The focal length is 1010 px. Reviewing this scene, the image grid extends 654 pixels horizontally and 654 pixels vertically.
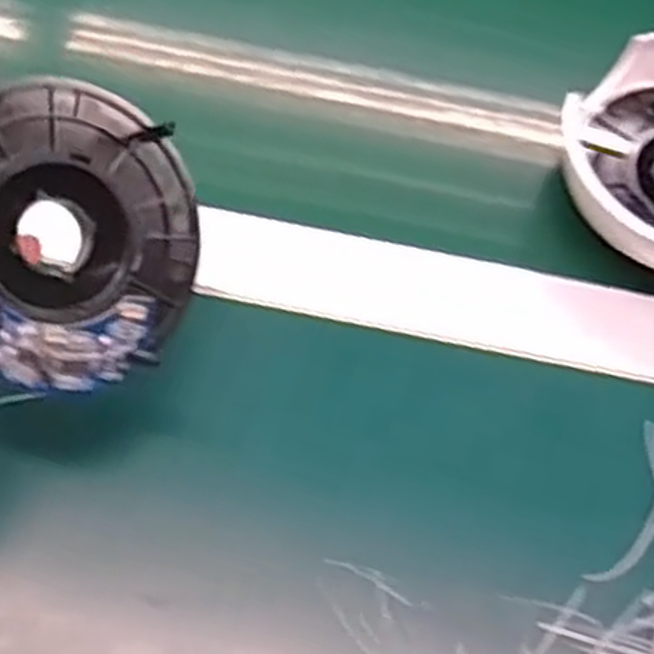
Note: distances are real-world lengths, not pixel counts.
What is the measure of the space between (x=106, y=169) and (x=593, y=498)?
211 millimetres

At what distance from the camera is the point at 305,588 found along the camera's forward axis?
0.360 metres

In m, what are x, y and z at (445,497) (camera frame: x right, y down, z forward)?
(0.043, 0.061, 0.366)

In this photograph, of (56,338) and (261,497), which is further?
(261,497)

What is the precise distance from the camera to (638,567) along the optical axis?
36.8cm

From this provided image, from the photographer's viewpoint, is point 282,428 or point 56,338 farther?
point 282,428

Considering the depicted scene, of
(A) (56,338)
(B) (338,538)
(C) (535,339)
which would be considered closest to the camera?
(A) (56,338)

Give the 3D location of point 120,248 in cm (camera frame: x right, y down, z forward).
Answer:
(-7.1, -2.7, 35.1)

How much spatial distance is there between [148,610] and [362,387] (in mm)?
110

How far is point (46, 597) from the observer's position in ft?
1.169

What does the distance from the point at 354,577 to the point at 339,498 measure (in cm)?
2.8

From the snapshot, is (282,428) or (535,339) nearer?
(282,428)

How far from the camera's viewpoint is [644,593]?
36.4cm

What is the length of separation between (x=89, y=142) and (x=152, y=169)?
2.5 cm

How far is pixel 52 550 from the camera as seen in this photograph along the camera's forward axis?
36.4cm

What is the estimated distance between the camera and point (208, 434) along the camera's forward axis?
14.91 inches

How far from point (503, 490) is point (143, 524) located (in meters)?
0.131

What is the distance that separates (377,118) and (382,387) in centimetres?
16.2

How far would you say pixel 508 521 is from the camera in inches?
14.36

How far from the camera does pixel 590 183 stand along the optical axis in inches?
16.61

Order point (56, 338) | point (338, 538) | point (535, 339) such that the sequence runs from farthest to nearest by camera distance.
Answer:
1. point (535, 339)
2. point (338, 538)
3. point (56, 338)

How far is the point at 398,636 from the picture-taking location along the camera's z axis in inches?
13.92

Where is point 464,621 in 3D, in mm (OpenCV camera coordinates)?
(48, 103, 355)
